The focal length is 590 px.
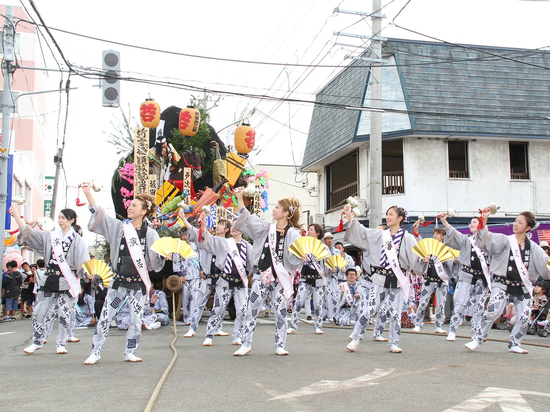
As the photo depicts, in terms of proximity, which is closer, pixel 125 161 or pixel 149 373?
pixel 149 373

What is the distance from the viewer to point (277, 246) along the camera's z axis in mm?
7325

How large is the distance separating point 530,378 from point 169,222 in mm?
11638

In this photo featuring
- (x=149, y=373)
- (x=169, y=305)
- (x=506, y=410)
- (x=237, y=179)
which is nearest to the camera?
(x=506, y=410)

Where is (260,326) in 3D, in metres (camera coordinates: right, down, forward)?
(-0.30, 2.45, 11.99)

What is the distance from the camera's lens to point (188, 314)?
12780 millimetres

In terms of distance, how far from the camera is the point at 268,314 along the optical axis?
15.7 metres

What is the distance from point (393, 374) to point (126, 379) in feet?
8.24

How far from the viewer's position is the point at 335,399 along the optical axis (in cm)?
442

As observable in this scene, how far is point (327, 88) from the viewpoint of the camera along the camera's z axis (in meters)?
25.0

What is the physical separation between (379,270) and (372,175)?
7.02 meters

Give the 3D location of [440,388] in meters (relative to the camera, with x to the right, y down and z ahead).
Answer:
(1.37, 1.52, 4.85)

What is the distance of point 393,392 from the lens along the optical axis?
4690mm

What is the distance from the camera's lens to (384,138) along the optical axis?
1951 cm

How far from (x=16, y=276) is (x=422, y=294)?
34.8 ft

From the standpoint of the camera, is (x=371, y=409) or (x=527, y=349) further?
(x=527, y=349)

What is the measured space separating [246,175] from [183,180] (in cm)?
200

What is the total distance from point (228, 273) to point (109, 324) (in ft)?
7.66

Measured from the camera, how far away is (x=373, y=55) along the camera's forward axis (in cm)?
1503

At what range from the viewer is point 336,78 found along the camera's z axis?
24113mm

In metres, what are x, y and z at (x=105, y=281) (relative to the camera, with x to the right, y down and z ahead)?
(-2.41, 1.07, 8.37)

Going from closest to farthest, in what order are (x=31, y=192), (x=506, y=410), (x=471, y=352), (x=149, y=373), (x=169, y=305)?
(x=506, y=410)
(x=149, y=373)
(x=471, y=352)
(x=169, y=305)
(x=31, y=192)

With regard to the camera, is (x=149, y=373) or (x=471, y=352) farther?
(x=471, y=352)
